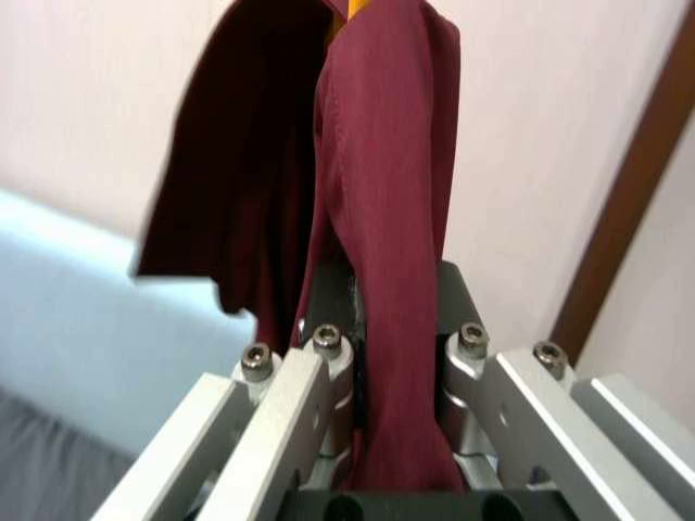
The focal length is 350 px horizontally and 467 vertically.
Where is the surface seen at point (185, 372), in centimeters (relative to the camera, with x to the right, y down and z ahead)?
(-35.6, 18.7, 78.8)

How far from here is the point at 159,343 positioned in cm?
78.2

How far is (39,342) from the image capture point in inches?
34.73

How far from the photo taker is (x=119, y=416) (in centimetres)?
88.8

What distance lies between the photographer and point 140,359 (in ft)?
2.658

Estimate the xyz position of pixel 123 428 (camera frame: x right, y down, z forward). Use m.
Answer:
(-0.565, 0.320, 0.896)

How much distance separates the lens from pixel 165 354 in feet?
2.583

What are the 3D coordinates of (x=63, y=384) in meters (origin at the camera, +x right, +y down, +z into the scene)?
(-0.728, 0.240, 0.907)

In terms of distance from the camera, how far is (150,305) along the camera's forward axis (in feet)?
2.489

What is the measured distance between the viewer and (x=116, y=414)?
890 millimetres

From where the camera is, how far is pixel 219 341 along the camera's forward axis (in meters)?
0.743

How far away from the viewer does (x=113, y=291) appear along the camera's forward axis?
76.9 centimetres
